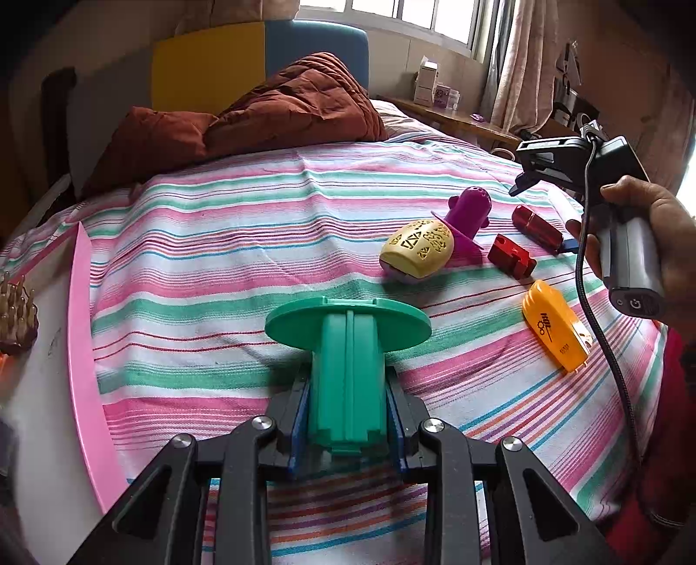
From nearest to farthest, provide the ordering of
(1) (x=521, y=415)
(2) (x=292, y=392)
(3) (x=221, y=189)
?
1. (2) (x=292, y=392)
2. (1) (x=521, y=415)
3. (3) (x=221, y=189)

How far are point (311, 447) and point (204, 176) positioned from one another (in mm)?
310

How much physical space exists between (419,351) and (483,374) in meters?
0.040

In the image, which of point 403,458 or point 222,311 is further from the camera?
point 222,311

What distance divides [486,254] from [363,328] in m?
0.175

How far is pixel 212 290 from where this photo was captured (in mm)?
152

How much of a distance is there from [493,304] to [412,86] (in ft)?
4.618

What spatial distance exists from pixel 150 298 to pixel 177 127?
0.272 metres

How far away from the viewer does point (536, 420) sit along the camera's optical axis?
0.113 meters

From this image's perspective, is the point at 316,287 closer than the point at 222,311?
No

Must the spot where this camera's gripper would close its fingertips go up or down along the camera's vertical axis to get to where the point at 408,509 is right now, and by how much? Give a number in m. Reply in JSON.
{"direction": "down", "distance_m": 0.049}

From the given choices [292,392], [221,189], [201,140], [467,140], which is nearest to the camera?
[292,392]

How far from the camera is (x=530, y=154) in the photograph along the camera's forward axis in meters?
0.177

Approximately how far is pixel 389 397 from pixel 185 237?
0.638 feet

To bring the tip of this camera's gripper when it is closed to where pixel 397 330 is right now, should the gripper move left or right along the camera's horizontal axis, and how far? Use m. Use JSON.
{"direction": "right", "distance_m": 0.023}

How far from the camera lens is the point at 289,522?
7.6 centimetres

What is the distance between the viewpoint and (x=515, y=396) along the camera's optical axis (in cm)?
12.4

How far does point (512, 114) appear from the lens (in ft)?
3.351

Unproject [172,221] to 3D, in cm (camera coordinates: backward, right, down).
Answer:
(-19.0, -15.2, -7.2)

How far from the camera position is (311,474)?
0.092 metres

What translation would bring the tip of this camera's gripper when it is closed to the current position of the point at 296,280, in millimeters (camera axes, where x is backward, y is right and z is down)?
(-36, -31, -49)

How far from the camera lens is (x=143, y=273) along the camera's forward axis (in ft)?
0.463

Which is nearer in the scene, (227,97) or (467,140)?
(227,97)

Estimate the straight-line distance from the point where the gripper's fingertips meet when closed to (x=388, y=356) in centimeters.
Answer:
2.4

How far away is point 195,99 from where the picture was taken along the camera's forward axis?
544mm

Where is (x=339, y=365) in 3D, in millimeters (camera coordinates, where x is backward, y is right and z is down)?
(-93, -2, 22)

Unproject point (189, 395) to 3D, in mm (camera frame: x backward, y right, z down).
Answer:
(-105, -73, 43)
